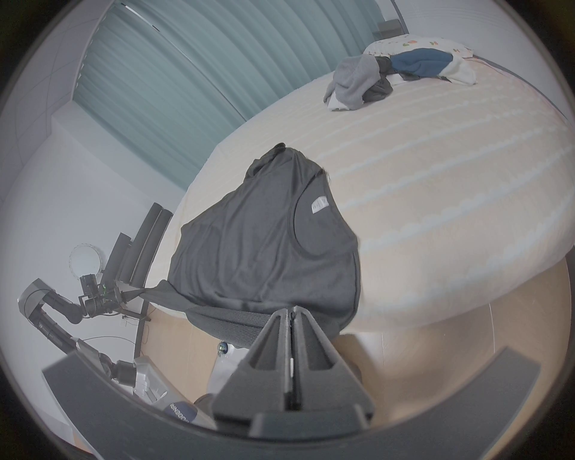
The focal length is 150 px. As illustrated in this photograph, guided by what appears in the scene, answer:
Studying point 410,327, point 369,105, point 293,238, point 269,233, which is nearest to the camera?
point 410,327

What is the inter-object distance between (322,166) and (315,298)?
25.3 centimetres

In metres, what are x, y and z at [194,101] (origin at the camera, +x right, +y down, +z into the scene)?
(-1.004, -1.397, 1.218)

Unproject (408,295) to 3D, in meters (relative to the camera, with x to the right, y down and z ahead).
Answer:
(0.129, 0.069, 0.132)

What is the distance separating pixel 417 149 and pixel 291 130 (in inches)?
16.54

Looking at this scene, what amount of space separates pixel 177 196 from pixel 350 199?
9.664 ft

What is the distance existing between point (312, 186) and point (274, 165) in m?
0.176

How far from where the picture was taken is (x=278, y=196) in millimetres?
329

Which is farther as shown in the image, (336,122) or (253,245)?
(336,122)

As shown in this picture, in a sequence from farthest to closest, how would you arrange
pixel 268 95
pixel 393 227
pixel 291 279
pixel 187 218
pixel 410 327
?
1. pixel 268 95
2. pixel 187 218
3. pixel 291 279
4. pixel 393 227
5. pixel 410 327

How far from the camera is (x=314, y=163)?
31.7 cm

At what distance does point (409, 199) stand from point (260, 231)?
260mm

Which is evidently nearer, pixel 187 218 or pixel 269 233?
pixel 269 233

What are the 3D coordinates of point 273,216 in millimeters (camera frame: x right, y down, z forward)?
(-27, -27, 306)

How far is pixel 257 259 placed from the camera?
268 mm

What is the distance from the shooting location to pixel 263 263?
0.840 ft

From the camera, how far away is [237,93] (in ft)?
3.866

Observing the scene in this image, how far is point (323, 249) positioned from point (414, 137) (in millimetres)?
270

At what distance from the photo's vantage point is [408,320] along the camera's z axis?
0.123 meters

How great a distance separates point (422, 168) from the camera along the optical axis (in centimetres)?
18.1

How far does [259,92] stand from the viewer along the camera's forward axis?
3.861 ft

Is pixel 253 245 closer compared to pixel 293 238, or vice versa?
pixel 293 238

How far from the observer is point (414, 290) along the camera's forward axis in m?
0.130
